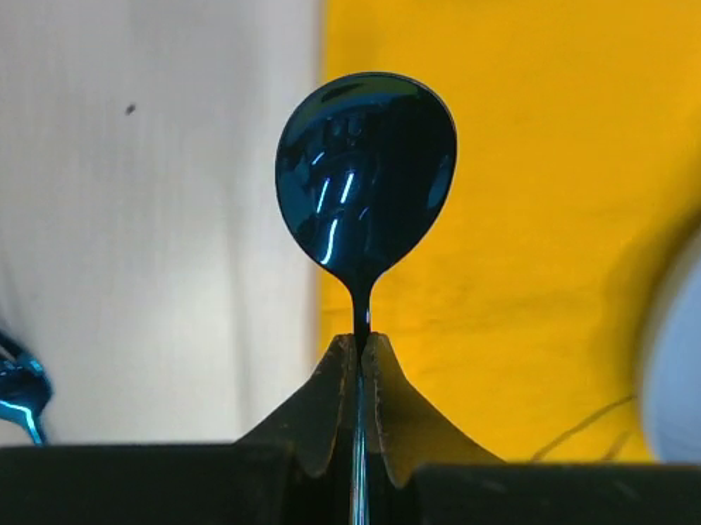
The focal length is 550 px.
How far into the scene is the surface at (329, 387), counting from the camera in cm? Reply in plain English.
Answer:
The surface at (329, 387) appears at a camera distance of 10.2 cm.
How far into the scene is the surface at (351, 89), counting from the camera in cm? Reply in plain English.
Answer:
The surface at (351, 89) appears at a camera distance of 12.0 cm.
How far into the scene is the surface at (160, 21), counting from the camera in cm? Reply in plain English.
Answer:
The surface at (160, 21) appears at a camera distance of 16.7 cm.
